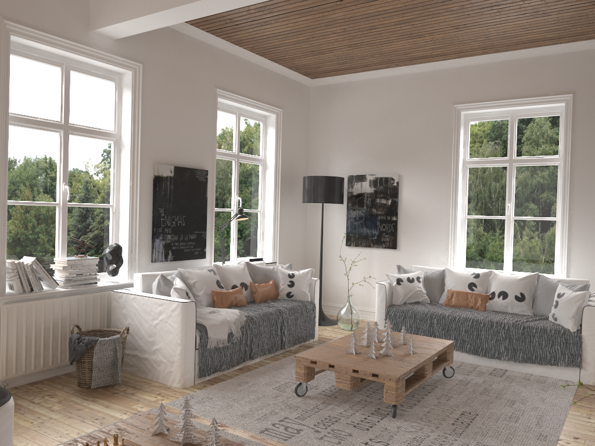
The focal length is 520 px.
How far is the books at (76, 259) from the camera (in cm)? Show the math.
Opposite edges: (54, 260), (99, 259)
Real span ≈ 36.1 cm
Apparent span = √((99 - 54)² + (260 - 259)²) = 45 px
Distance = focal length · real span / apparent span = 520 · 36.1 / 45 = 417.2 cm
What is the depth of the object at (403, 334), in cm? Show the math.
Opposite edges: (403, 325), (400, 344)
Real span ≈ 15.2 cm
Apparent span = √((403 - 400)² + (344 - 325)²) = 19 px
Distance = focal length · real span / apparent span = 520 · 15.2 / 19 = 416.0 cm
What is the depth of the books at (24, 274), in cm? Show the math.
Opposite edges: (19, 260), (29, 292)
Real span ≈ 24.7 cm
Apparent span = √((29 - 19)² + (292 - 260)²) = 34 px
Distance = focal length · real span / apparent span = 520 · 24.7 / 34 = 377.8 cm
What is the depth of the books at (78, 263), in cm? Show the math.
Opposite edges: (55, 263), (98, 263)
Real span ≈ 34.8 cm
Apparent span = 98 - 55 = 43 px
Distance = focal length · real span / apparent span = 520 · 34.8 / 43 = 420.8 cm
